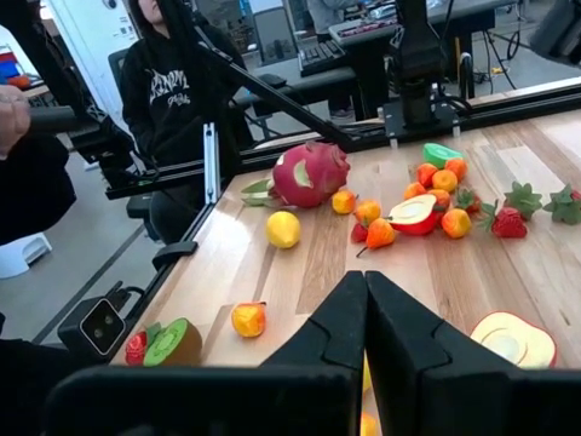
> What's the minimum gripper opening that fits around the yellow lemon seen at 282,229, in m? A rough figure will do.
0.04 m
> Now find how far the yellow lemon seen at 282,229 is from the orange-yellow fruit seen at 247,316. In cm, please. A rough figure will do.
14 cm
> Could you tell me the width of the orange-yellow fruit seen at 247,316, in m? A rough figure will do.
0.03 m
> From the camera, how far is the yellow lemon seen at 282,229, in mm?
470 mm
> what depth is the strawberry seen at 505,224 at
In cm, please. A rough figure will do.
40 cm
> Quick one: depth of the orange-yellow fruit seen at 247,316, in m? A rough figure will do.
0.36 m
